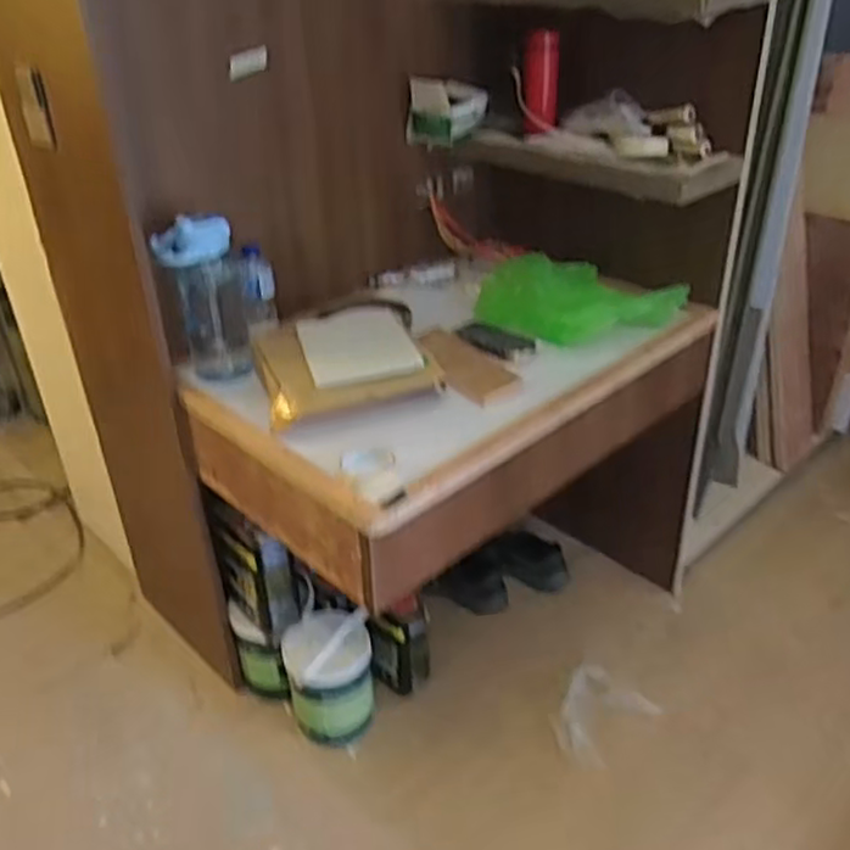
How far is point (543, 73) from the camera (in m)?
1.589
